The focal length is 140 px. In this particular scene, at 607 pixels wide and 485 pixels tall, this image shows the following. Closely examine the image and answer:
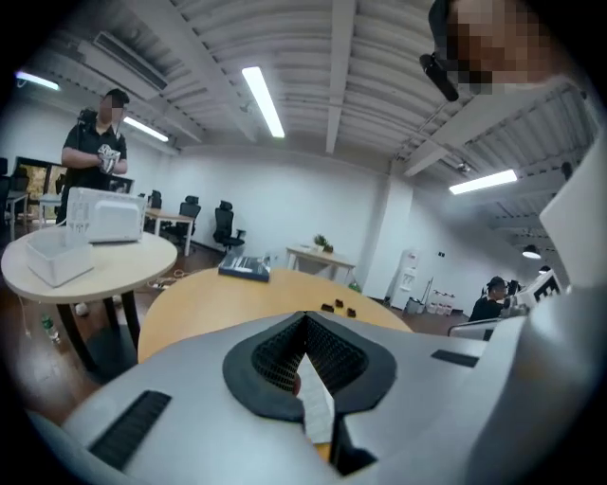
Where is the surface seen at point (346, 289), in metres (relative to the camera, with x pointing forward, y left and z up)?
(0.893, -0.275, -0.309)

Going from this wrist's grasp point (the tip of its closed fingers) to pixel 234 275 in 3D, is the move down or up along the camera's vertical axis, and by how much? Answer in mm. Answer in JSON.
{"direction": "down", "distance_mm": 108}

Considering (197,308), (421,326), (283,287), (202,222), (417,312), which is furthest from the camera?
(202,222)

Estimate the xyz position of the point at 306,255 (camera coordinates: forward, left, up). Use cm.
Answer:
(194.3, -3.0, -17.7)

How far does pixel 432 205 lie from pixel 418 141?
1572 millimetres

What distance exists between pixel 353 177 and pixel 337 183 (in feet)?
1.192

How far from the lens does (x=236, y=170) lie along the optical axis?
2928 millimetres

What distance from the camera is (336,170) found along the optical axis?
2.738 m

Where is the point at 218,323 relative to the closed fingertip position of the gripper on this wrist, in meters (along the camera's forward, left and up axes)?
(0.225, 0.249, -0.175)

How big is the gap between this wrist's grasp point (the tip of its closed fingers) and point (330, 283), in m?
0.869

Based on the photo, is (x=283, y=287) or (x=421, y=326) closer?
(x=283, y=287)

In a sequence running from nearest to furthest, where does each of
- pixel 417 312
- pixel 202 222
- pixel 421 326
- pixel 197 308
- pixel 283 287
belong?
1. pixel 197 308
2. pixel 283 287
3. pixel 421 326
4. pixel 417 312
5. pixel 202 222

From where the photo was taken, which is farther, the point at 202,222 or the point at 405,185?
the point at 202,222

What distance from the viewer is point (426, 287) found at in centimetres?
271.3

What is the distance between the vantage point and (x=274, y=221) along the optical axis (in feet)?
9.700

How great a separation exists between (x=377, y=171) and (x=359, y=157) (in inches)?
18.16

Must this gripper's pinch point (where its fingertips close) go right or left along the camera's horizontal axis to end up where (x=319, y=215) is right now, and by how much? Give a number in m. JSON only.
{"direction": "right", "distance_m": 0.286}

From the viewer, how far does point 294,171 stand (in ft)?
9.258

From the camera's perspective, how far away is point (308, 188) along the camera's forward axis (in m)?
2.831

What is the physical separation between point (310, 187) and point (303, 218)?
0.666 meters

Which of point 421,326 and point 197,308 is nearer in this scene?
point 197,308

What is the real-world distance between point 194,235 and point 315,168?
3.331 meters

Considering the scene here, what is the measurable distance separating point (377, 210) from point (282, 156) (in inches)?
91.29

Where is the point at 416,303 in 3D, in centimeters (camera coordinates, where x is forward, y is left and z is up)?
(237.5, -230.5, -126.4)

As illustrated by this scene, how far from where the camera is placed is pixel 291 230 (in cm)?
294.0

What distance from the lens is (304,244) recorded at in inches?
113.11

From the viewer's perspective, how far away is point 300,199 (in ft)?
9.408
